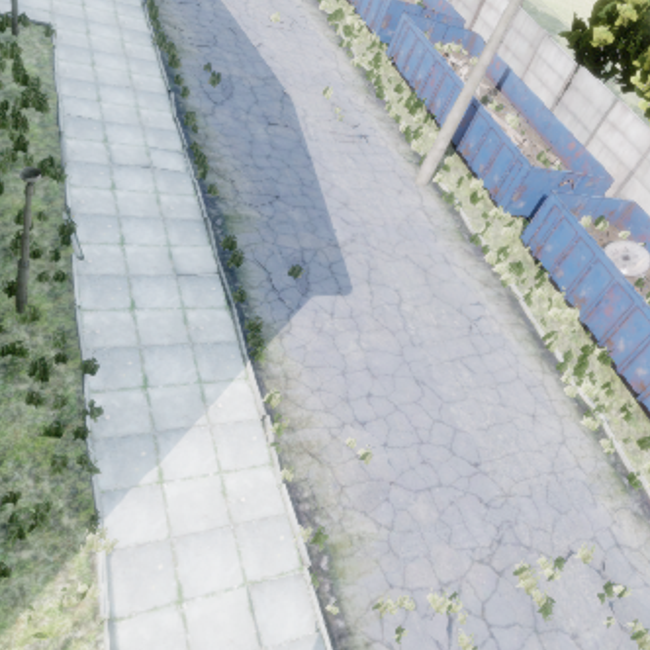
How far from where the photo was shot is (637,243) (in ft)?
64.0

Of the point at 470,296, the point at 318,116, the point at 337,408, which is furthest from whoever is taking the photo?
the point at 318,116

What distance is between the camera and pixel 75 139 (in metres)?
17.0

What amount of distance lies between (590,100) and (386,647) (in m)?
24.2

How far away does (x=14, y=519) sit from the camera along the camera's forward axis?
10458 millimetres

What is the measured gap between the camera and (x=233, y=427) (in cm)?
1272

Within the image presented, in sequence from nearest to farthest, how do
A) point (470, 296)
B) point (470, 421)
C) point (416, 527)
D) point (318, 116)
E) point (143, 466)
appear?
point (143, 466) → point (416, 527) → point (470, 421) → point (470, 296) → point (318, 116)

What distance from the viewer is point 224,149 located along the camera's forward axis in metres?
18.9

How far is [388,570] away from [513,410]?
563cm

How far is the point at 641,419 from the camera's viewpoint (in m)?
16.8

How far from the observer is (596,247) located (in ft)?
59.0

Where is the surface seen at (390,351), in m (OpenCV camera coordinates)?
(1.68, 0.60, 15.46)

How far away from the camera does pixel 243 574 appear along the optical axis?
35.9ft

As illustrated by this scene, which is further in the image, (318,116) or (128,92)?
(318,116)

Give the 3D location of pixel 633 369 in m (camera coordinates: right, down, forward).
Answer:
(8.88, 1.27, 17.12)

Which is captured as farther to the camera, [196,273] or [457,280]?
[457,280]

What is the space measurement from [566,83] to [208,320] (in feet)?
71.2

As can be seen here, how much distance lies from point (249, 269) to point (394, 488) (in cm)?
640

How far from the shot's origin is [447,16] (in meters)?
29.2

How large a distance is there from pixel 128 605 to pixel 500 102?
23843mm

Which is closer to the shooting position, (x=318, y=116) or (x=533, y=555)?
(x=533, y=555)

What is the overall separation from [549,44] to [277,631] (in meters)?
27.6

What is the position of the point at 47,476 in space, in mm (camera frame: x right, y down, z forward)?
(-4323, 2353, 11106)
